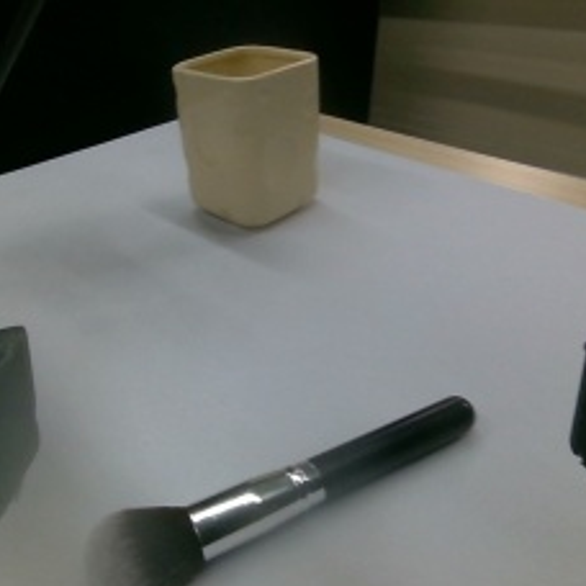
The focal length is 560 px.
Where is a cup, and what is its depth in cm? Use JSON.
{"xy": [245, 86], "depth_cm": 34.6}
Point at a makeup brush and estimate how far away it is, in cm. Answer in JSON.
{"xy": [152, 546], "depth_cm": 18.5}
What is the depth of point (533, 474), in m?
0.223
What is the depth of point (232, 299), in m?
0.340
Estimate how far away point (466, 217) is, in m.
0.402
